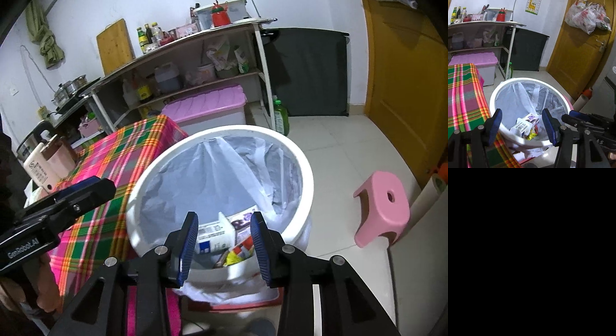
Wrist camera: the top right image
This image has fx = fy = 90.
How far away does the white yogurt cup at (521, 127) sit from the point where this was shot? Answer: Approx. 26.2 cm.
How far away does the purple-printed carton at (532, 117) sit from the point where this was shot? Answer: Approx. 32.9 cm.
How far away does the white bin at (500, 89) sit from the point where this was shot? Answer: Approx. 24.8 cm.
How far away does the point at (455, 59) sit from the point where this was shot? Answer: Approx. 62.0 cm.
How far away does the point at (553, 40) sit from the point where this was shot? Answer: Approx. 137.3 cm.
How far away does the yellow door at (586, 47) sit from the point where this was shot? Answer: Approx. 94.0 cm.
